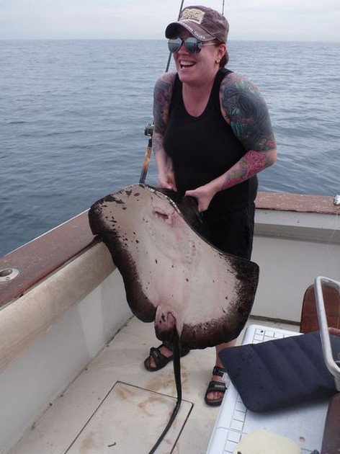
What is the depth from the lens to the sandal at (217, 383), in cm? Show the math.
Edges: (223, 368), (210, 406)
Real span across the line of sight ≈ 19.8 cm
Span in the image = √((223 − 210)² + (406 − 368)²) = 40 px
Focal length ≈ 410 px
Distance from the camera = focal length × real span / span in the image = 410 × 19.8 / 40 = 202.9 cm
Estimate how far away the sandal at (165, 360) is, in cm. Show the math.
Edges: (146, 370), (185, 348)
Real span across the line of sight ≈ 23.4 cm
Span in the image = √((185 − 146)² + (370 − 348)²) = 45 px
Distance from the camera = focal length × real span / span in the image = 410 × 23.4 / 45 = 213.2 cm
